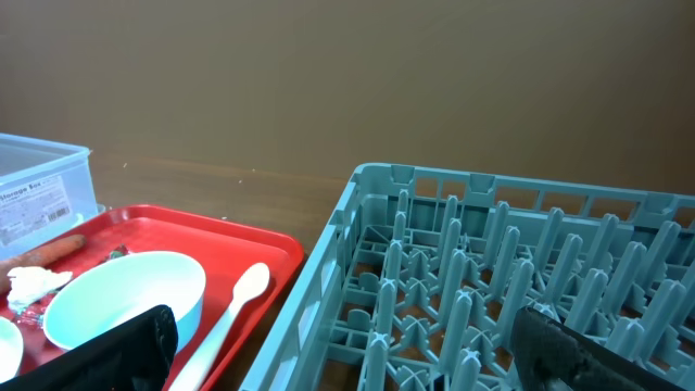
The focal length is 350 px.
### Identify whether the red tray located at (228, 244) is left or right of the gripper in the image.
left

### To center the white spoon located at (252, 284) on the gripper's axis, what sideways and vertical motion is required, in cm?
left: 9.5, then down: 16.2

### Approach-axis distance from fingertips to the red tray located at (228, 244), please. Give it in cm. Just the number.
30.3

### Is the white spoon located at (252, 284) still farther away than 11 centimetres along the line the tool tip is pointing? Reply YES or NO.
YES.

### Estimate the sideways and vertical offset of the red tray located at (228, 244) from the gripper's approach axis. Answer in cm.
left: 14.7, then down: 17.0

